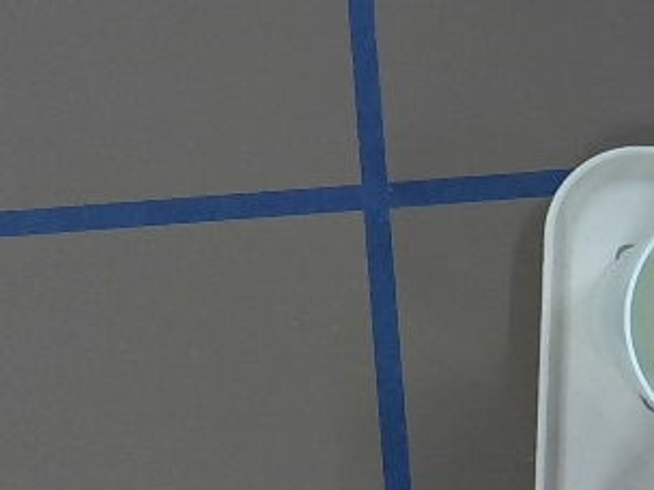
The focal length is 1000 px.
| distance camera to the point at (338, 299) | 37.8 cm |
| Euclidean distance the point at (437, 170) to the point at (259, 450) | 12.5 cm |
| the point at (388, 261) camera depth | 37.8 cm |
